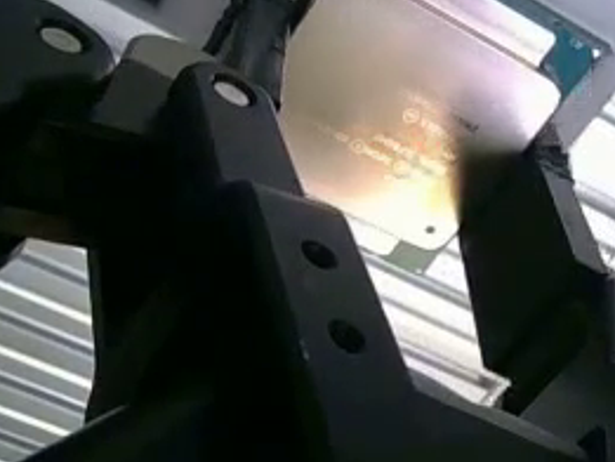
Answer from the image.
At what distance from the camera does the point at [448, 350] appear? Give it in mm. 477 millimeters or so.
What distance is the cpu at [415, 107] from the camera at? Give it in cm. 14.2 centimeters, roughly.
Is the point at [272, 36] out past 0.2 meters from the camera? no
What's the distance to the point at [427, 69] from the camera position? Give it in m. The point at [427, 69] sits about 0.138 meters away.
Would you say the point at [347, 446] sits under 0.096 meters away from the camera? yes
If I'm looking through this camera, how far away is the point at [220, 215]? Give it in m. About 0.091 meters from the camera.
